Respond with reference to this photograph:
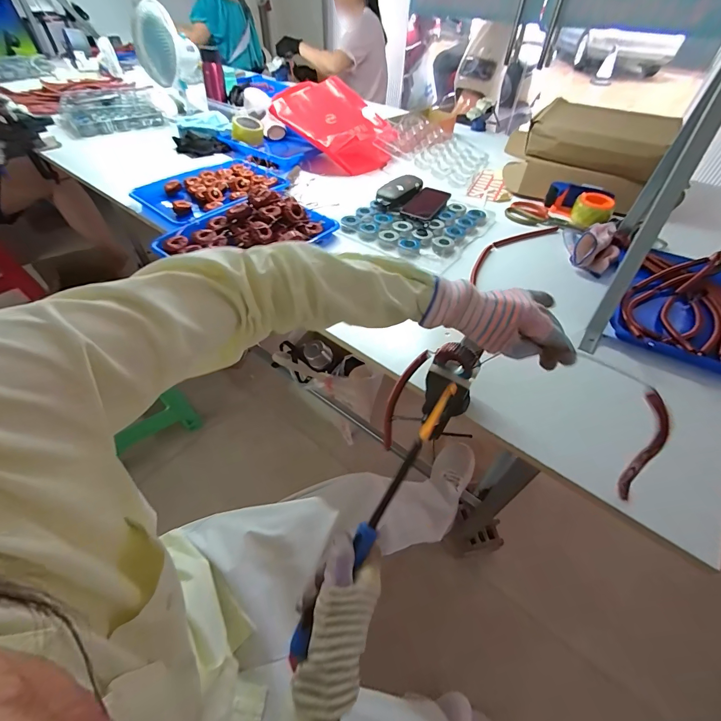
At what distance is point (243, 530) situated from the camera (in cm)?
52.2

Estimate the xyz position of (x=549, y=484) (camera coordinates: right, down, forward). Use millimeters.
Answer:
(598, 392, 1096)

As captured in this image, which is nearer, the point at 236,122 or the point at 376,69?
the point at 236,122

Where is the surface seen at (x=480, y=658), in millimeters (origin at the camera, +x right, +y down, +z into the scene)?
(307, 761, 882)

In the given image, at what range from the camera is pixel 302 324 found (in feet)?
1.144

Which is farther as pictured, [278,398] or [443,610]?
[278,398]

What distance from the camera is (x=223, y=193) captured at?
0.859m

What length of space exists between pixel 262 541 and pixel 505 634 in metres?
0.760

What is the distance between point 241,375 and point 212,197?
783mm

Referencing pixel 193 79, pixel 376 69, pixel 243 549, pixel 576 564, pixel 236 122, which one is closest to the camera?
pixel 243 549

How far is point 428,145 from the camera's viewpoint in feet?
3.454

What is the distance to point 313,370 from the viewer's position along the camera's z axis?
43.22 inches

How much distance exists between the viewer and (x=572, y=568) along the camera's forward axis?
946 millimetres

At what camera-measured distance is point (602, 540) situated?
947mm

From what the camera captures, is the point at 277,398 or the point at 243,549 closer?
the point at 243,549

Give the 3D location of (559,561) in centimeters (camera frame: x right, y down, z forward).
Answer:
(56.3, 56.9, 97.8)

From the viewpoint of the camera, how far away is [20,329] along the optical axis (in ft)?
0.617

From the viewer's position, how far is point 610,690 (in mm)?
987

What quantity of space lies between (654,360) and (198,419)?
4.222 ft

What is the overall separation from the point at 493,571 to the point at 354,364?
77.1 centimetres

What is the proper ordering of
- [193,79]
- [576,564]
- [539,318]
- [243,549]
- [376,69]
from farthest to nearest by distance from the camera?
[376,69] → [193,79] → [576,564] → [243,549] → [539,318]

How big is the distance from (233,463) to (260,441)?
0.379 ft

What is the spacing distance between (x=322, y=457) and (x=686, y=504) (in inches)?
38.10
